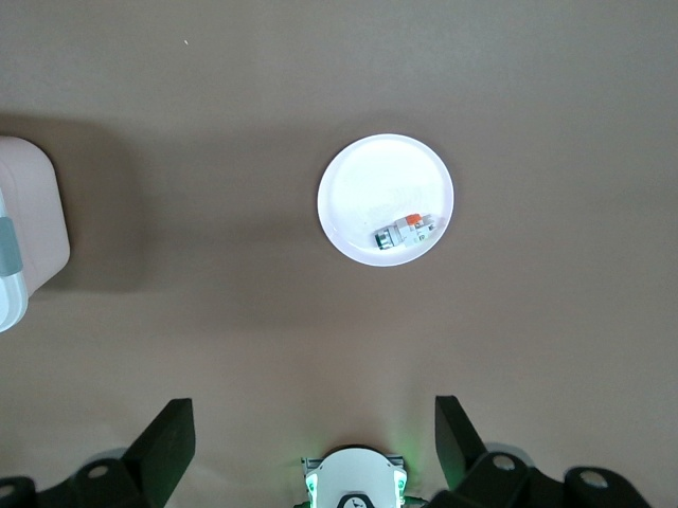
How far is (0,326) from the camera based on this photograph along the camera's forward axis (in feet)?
1.560

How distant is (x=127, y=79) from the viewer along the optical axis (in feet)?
1.695

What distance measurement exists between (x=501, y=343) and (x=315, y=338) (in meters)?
0.302

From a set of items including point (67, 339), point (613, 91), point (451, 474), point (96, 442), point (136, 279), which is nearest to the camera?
point (451, 474)

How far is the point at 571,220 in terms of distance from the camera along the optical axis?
585 millimetres

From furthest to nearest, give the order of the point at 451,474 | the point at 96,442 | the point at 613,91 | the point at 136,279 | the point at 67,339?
the point at 96,442, the point at 67,339, the point at 136,279, the point at 613,91, the point at 451,474

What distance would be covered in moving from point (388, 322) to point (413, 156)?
26.1 cm

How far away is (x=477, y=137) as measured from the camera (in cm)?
54.3

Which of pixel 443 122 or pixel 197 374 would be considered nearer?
pixel 443 122

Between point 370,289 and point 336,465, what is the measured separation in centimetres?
33.9

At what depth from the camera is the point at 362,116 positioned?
0.533 metres

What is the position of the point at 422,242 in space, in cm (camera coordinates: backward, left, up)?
(-58.0, -11.4, 1.8)

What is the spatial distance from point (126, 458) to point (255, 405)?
2.094ft

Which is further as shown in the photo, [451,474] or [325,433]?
[325,433]

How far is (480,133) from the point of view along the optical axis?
54.1 centimetres

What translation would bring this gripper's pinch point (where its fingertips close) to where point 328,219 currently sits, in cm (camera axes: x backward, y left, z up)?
(-41.1, 0.6, 11.0)

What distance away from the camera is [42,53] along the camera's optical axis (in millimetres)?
505

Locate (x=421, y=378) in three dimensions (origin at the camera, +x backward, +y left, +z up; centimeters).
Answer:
(-69.0, -13.5, -20.7)

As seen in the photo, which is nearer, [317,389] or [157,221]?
[157,221]

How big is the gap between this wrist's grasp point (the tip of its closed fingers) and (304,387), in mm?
561

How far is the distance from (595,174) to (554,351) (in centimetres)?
29.2

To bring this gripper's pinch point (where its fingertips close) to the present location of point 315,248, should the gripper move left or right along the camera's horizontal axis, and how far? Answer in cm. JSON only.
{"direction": "left", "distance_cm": 2.7}

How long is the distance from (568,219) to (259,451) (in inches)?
25.78

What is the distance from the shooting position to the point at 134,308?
2.103 feet

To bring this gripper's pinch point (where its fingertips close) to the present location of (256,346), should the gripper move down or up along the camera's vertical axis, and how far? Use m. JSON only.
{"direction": "down", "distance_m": 0.088}

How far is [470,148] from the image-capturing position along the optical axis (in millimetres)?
548

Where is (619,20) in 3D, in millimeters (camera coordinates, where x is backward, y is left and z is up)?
(-491, -336, 284)
